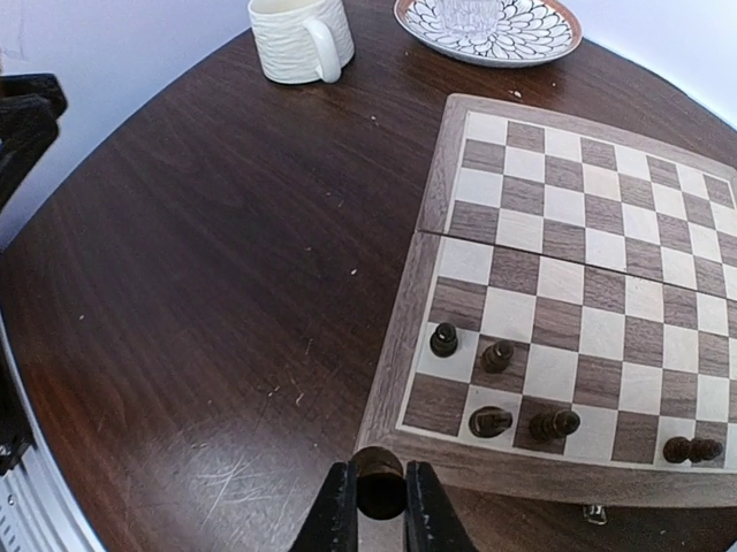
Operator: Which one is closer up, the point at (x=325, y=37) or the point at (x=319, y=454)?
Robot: The point at (x=319, y=454) is closer to the camera.
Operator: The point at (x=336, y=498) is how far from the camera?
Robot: 7.3 cm or so.
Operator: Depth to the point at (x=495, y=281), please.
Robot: I'd say 22.6 cm.
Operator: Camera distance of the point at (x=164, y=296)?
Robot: Its depth is about 27.6 cm.
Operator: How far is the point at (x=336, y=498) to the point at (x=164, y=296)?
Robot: roughly 25.7 cm
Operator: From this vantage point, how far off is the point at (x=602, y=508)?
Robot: It's roughly 17.3 cm from the lens.
